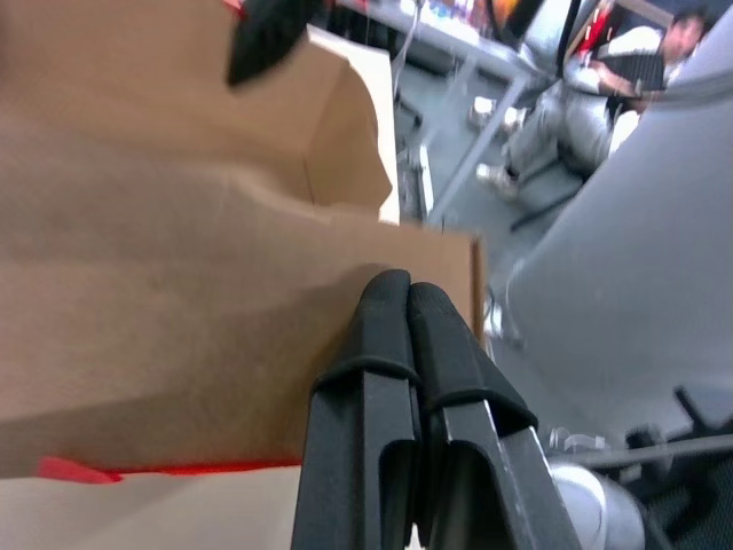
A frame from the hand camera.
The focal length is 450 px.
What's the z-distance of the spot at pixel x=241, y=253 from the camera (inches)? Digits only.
3.7
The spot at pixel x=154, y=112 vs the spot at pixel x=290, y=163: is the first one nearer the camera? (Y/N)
Y.
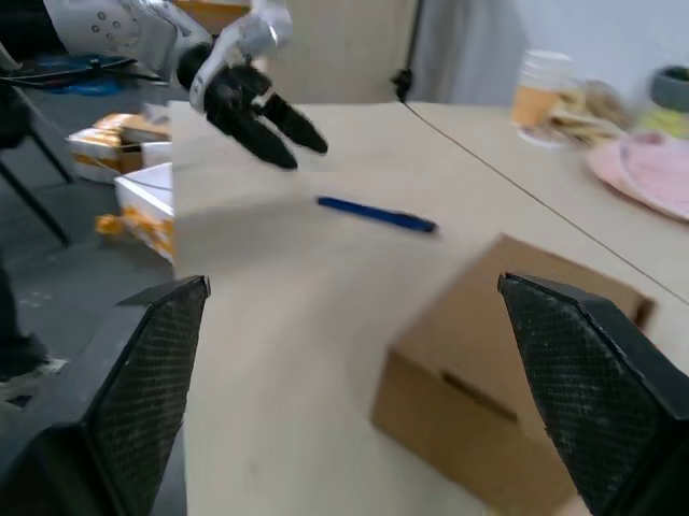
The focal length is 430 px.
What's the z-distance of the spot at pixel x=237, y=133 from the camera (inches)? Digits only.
14.6
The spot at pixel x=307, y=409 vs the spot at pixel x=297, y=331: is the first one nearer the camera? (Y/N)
Y.
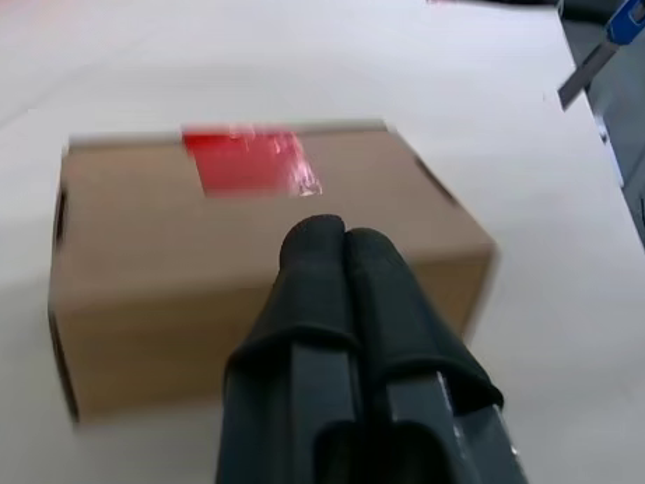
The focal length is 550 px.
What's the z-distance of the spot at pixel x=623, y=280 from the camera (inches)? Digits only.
10.5
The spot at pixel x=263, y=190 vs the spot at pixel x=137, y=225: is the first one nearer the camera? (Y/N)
N.
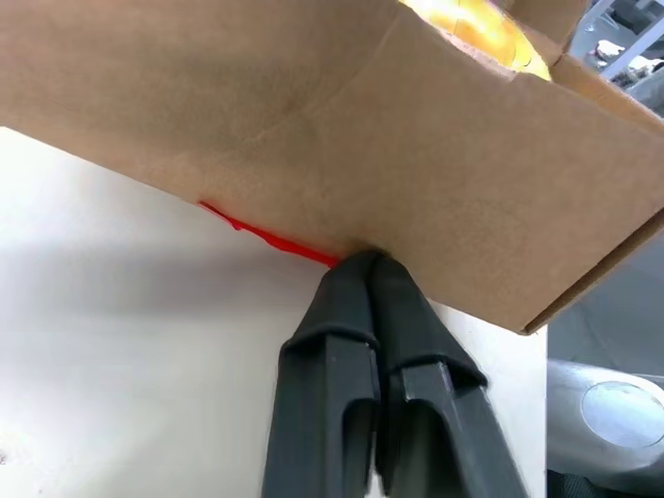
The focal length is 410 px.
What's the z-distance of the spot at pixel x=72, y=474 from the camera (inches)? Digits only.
3.3
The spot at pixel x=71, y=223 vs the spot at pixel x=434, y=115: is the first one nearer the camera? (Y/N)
N.
